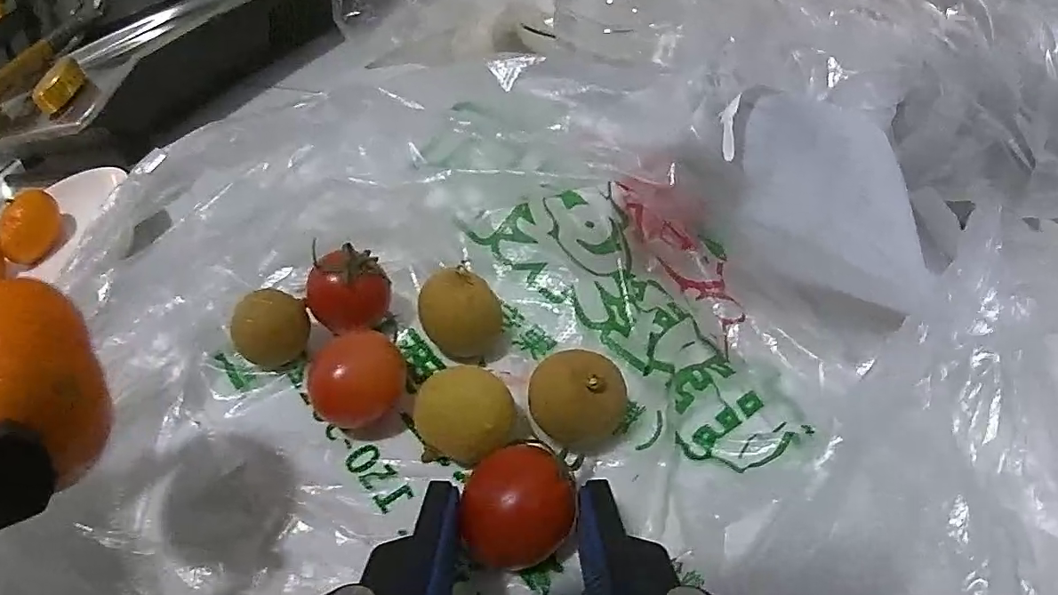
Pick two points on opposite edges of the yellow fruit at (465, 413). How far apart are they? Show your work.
True size: about 2.5 cm
Edges: (419, 435), (509, 393)
Size in the image = sqrt((509 - 419)^2 + (435 - 393)^2) = 99 px
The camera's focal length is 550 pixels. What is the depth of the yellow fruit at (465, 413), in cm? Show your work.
Depth = focal length * true size / size in the image = 550 * 2.5 / 99 = 13.9 cm
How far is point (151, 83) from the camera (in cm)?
26.8
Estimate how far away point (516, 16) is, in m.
0.29
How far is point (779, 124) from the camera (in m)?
0.12
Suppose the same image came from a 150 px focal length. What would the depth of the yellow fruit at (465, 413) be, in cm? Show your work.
Depth = focal length * true size / size in the image = 150 * 2.5 / 99 = 3.8 cm
